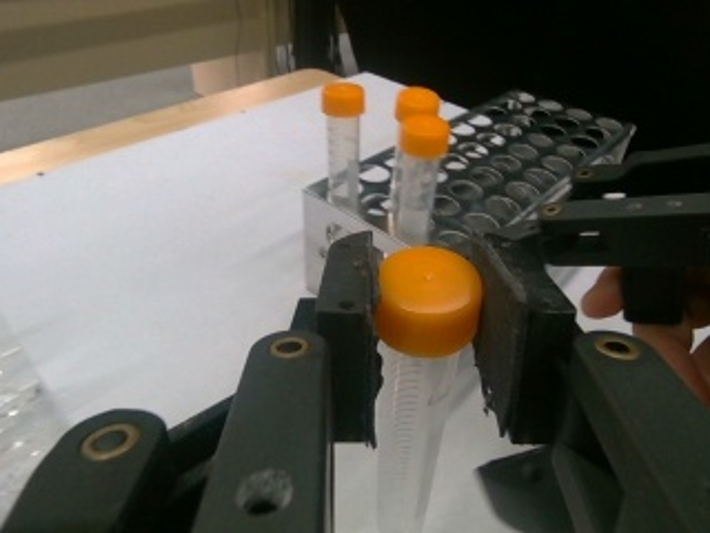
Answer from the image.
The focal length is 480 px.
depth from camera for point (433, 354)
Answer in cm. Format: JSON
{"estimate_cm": 9.1}
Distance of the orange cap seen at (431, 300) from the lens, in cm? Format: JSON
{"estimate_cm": 9.0}
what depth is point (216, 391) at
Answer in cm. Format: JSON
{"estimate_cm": 24.7}
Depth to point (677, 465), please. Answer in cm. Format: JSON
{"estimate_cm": 4.8}
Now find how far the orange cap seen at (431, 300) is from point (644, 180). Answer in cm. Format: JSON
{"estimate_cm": 10.0}
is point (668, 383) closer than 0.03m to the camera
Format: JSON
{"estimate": false}
